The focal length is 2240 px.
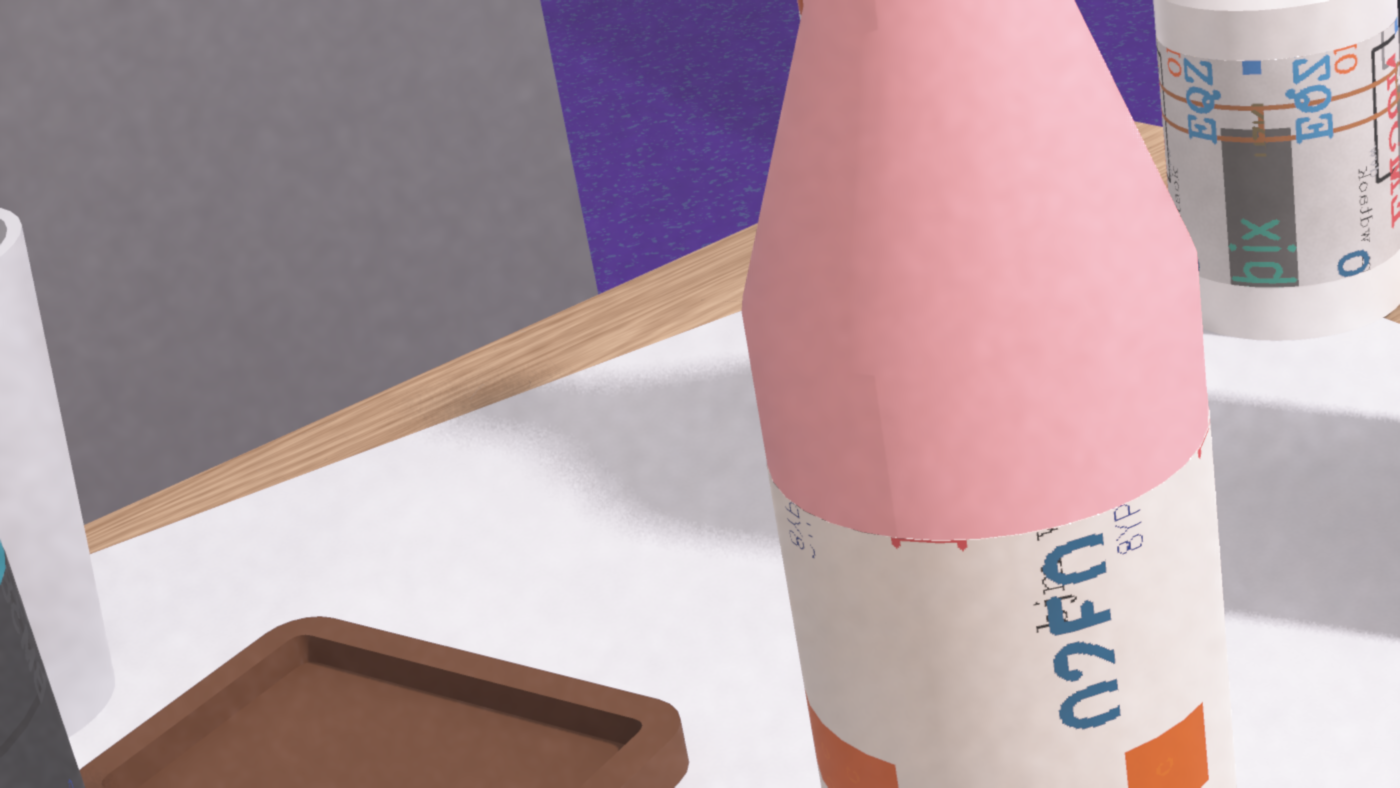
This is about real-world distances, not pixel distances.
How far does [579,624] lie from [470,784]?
6.4 cm

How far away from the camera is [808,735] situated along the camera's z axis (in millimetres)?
450

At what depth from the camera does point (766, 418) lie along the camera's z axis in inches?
11.65

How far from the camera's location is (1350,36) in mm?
542

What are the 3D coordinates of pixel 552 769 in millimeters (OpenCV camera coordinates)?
(-30, 75, 448)

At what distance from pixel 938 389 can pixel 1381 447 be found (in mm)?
278

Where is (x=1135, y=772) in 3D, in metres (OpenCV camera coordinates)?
(0.058, 0.050, 0.297)

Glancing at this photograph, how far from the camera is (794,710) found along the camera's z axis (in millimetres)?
459

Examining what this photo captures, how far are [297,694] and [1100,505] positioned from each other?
258 millimetres

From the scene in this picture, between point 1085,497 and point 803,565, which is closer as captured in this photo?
point 1085,497

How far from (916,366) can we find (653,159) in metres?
2.725

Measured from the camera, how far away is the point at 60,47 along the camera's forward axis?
0.898m

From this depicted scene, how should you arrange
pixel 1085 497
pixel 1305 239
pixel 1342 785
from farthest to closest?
pixel 1305 239 → pixel 1342 785 → pixel 1085 497

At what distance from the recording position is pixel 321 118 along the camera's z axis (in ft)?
3.210

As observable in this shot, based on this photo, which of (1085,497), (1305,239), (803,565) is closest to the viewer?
(1085,497)

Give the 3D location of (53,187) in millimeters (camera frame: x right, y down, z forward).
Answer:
(-263, -84, 911)

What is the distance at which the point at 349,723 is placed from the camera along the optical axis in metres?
0.476

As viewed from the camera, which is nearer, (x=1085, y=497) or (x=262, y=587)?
(x=1085, y=497)

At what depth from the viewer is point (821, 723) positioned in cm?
31.3

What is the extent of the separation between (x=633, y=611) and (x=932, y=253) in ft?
0.819

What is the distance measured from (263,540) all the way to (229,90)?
425 millimetres

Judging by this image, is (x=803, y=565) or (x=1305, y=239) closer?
(x=803, y=565)

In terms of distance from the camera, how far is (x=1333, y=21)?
1.768ft
